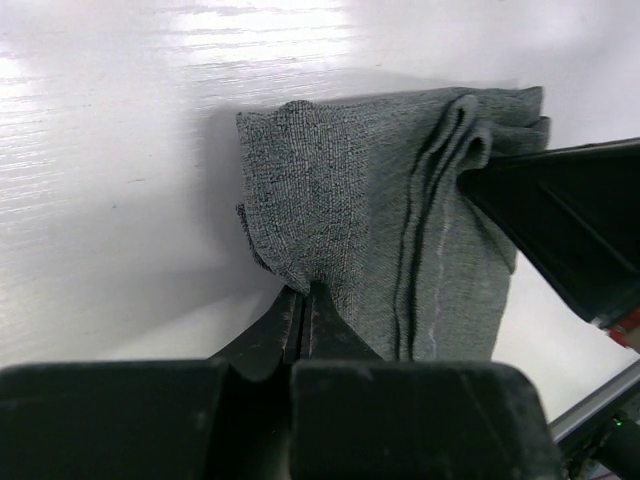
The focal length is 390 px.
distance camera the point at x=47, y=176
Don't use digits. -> Four inches
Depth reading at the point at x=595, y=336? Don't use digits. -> Fourteen inches
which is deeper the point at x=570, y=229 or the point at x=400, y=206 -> The point at x=400, y=206
